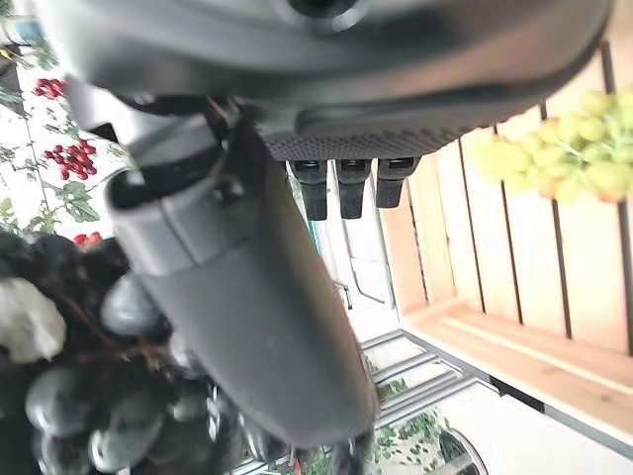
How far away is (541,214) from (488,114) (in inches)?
15.44

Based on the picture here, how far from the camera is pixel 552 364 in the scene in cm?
38.0

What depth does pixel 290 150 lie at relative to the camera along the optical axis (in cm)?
8.1

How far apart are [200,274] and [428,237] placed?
0.54 metres

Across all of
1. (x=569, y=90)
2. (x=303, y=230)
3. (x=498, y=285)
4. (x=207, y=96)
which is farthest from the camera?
(x=498, y=285)

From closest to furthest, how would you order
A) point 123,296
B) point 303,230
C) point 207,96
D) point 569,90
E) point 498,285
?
point 207,96 → point 303,230 → point 123,296 → point 569,90 → point 498,285

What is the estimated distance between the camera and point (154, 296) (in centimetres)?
6.1

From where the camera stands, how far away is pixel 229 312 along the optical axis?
0.204 ft

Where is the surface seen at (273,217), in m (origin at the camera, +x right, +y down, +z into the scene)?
(-0.009, -0.006, 0.062)

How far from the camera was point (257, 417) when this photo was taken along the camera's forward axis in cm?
8.1

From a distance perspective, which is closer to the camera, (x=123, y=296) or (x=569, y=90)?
(x=123, y=296)

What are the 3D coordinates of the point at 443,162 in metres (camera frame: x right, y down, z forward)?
(0.214, -0.136, 0.493)

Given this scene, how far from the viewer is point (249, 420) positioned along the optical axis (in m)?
0.10

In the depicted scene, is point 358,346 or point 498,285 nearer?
point 358,346

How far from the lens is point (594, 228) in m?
0.32

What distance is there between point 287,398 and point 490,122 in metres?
0.08

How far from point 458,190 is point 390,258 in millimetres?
157

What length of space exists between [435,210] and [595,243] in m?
0.24

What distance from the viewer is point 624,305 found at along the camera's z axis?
309mm

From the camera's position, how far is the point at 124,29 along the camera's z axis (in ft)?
0.14

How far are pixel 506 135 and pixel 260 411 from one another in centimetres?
43.8

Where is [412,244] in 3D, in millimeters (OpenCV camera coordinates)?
(178, 0, 537)

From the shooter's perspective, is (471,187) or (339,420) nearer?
(339,420)
